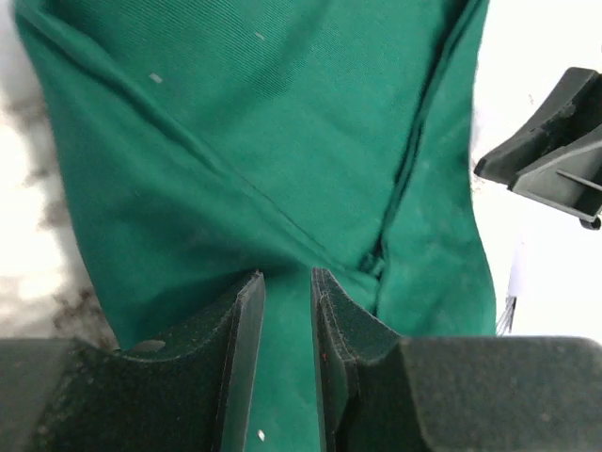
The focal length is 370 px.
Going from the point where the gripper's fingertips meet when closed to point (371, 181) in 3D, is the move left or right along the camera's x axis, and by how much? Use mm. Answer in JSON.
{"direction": "right", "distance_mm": 46}

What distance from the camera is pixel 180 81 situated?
114 millimetres

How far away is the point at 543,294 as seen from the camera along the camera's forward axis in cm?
70.9

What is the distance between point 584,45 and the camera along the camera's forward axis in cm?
52.7

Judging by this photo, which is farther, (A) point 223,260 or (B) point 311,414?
(B) point 311,414

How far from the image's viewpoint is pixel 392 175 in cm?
23.3

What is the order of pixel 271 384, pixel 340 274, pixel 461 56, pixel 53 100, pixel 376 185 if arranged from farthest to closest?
pixel 461 56
pixel 376 185
pixel 340 274
pixel 271 384
pixel 53 100

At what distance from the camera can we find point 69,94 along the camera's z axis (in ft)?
0.296

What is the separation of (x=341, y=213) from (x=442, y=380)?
0.168 m

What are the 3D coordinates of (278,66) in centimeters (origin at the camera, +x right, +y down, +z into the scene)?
(-1.0, -6.3, 14.1)

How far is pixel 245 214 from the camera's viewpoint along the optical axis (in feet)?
0.457

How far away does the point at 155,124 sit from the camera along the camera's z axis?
0.361ft

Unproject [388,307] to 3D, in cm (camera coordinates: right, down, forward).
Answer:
(5.3, 4.8, 23.0)

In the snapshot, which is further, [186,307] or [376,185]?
[376,185]

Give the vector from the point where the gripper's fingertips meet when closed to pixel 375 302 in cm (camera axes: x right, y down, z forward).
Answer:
(5.0, 2.5, 7.3)

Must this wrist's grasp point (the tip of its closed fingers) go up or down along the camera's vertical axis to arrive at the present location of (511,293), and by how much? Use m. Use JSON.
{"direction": "down", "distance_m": 0.109}

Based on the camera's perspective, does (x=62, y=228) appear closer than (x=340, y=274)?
Yes

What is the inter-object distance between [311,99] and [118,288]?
0.360ft

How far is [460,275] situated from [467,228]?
1.85 inches

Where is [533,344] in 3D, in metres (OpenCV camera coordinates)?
(0.021, 0.010, 0.033)

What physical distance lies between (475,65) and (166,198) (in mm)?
261

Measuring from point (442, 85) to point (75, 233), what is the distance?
23.6cm

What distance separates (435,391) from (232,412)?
69mm

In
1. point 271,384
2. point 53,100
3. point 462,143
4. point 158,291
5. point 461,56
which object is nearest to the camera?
point 53,100

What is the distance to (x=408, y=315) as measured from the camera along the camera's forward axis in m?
0.238

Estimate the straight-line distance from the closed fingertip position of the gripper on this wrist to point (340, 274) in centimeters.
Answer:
5.7

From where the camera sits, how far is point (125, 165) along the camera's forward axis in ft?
0.338
